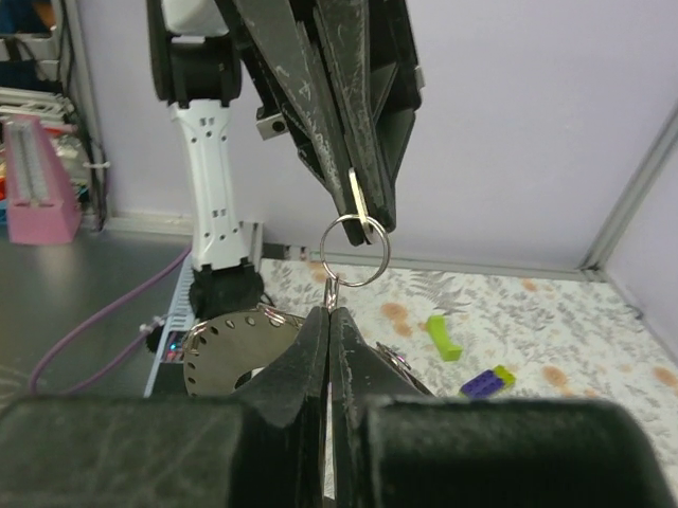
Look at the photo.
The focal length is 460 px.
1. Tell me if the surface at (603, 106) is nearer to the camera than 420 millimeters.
no
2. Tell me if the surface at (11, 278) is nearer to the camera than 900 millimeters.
yes
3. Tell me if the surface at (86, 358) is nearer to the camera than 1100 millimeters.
yes
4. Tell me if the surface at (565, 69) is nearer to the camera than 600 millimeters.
no
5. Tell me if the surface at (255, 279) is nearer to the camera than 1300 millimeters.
yes
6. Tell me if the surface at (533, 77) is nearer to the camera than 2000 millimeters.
yes
